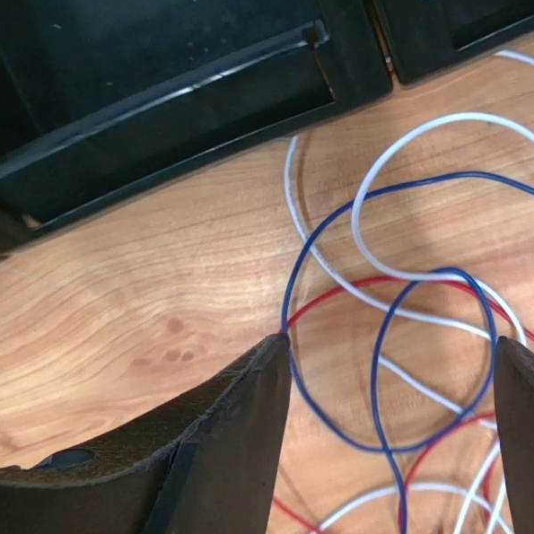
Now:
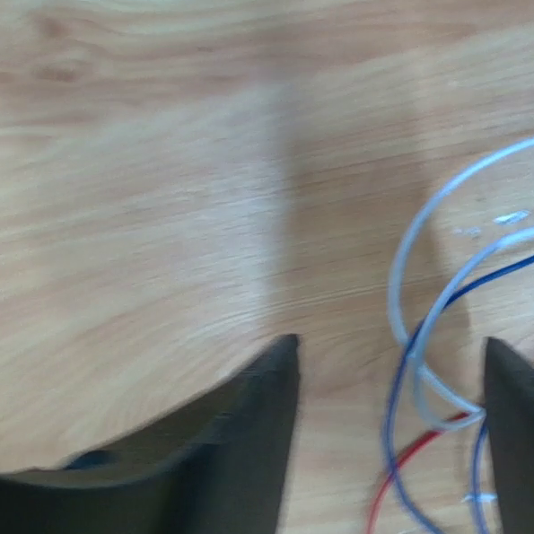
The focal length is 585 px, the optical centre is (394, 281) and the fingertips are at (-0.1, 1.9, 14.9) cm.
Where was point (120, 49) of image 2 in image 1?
[223, 334]
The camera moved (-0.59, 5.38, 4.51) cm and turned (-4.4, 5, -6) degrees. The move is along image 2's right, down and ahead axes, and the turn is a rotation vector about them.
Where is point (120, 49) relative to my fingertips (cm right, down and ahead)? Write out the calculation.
In image 1: (223, 334)
Lens distortion: small
Corrected for the turn = (223, 334) rotated by (4.4, -5, 6) degrees = (164, 269)
Parallax in y = 269 - 49 = 220 px
Pixels from centre = 269 - 281 = -12 px
Depth = (focal length * move down - pixels from centre * move ahead) / parallax = (585 * 5.38 - (-12) * 4.51) / 220 = (3147.3 - (-54.12)) / 220 = 3201.42 / 220 = 14.6 cm
Right of the camera = (x - centre x) * depth / focal length = (120 - 394) * 14.6 / 585 = -6.8 cm
Down from the camera = (y - centre y) * depth / focal length = (49 - 281) * 14.6 / 585 = -5.8 cm
Offset = (right, down, depth) - fingertips = (-6.8, -5.8, 14.6) - (-0.1, 1.9, 14.9) = (-6.7, -7.7, -0.3) cm
Between the fingers? no
